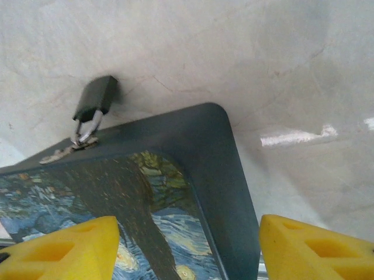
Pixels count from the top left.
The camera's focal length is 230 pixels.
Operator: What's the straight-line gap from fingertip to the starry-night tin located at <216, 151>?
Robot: roughly 0.039 m
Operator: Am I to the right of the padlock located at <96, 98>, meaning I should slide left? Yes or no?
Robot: yes
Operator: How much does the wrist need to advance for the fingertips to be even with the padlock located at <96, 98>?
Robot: roughly 0.081 m
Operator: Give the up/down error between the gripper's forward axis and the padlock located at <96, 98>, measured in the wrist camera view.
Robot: 0.031 m up
